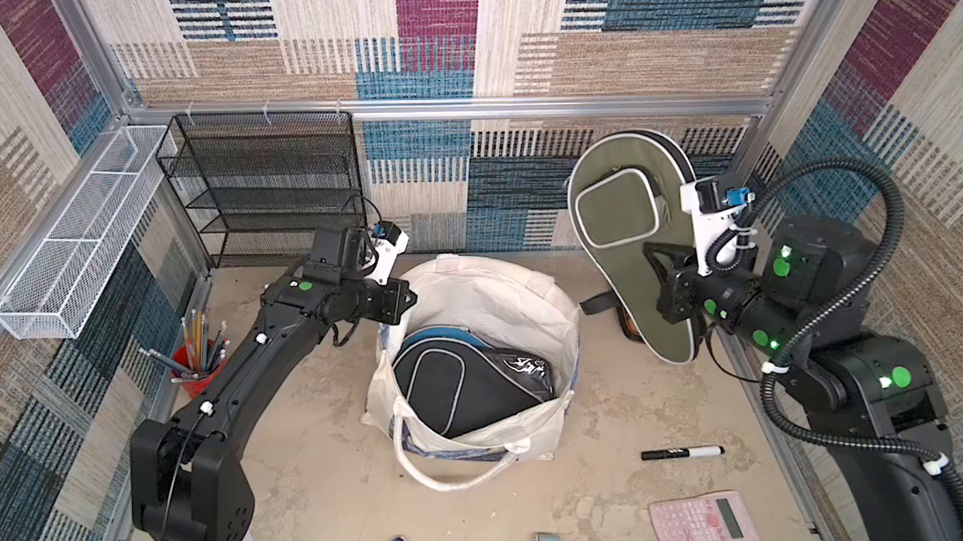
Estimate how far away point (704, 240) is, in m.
0.504
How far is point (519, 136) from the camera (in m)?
1.037
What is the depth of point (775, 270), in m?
0.424
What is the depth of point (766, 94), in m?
0.959
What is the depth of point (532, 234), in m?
1.241
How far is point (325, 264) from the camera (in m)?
0.653
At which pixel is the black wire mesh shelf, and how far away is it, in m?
(285, 181), 1.117 m
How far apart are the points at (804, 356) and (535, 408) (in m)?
0.391
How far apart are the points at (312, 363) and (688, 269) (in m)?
0.749
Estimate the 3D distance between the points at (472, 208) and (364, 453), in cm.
58.7
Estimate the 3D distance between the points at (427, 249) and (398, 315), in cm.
53.5
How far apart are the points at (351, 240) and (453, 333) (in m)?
0.349
